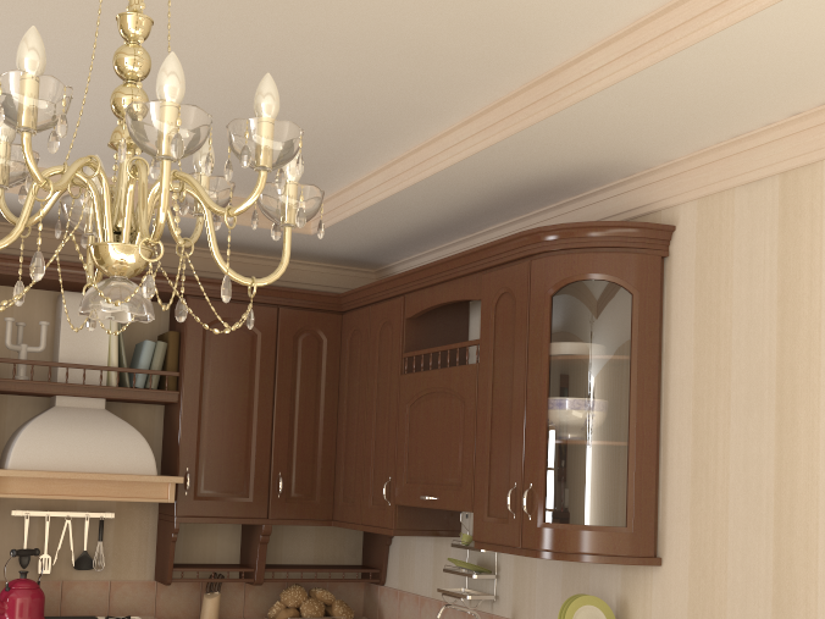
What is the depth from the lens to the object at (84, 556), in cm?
458.9
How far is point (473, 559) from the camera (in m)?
4.07
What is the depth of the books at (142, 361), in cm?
461.9
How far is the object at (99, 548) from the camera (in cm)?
460.1
